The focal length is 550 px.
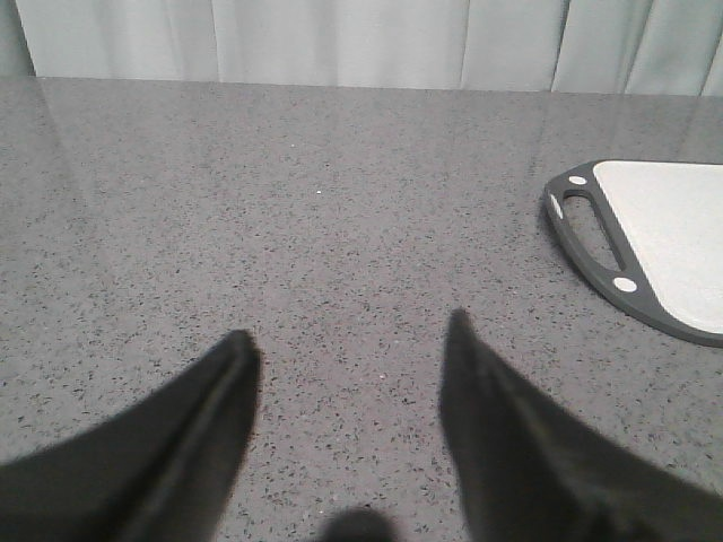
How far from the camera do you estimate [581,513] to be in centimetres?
6.6

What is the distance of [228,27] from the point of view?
696 mm

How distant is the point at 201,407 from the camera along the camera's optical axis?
0.287 feet

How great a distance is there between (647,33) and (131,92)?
0.645 metres

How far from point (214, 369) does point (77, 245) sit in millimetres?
394

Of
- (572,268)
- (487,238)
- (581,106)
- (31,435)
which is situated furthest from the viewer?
(581,106)

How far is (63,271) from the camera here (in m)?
0.412

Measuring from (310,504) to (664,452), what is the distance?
0.183 meters

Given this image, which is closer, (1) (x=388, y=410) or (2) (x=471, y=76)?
(1) (x=388, y=410)

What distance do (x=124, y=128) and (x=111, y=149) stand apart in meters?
0.056

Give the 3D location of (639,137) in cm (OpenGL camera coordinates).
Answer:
(30.4, 11.9, -61.3)

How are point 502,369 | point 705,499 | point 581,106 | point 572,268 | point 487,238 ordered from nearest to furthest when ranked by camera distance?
point 705,499 < point 502,369 < point 572,268 < point 487,238 < point 581,106

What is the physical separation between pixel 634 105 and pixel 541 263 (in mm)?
377

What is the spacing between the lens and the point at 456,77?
0.717 metres

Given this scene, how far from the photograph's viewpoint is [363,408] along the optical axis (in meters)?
0.310

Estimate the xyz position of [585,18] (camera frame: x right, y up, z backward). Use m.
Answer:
(0.267, 0.272, -0.669)

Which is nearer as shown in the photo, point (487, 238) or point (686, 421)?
point (686, 421)

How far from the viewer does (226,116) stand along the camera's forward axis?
2.134 ft

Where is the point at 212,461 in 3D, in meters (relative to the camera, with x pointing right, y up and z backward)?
(-0.024, -0.034, -0.089)

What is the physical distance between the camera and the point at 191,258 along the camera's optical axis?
425 millimetres

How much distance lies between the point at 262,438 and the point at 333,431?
0.038 metres

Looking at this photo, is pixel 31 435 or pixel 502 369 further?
pixel 31 435

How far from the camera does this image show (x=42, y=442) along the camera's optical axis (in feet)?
0.964
